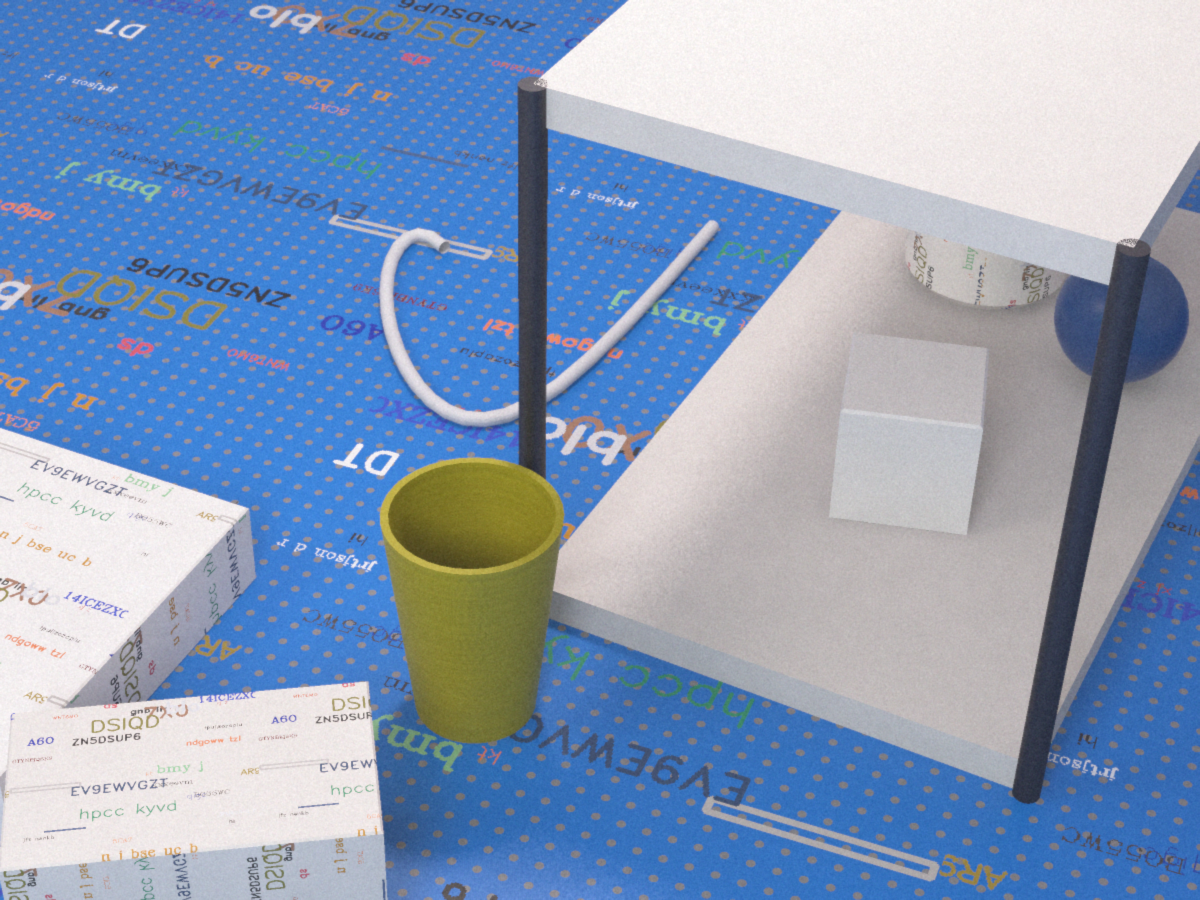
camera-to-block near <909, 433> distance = 90 cm
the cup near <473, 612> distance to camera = 80 cm
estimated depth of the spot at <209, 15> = 131 cm
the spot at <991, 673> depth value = 86 cm
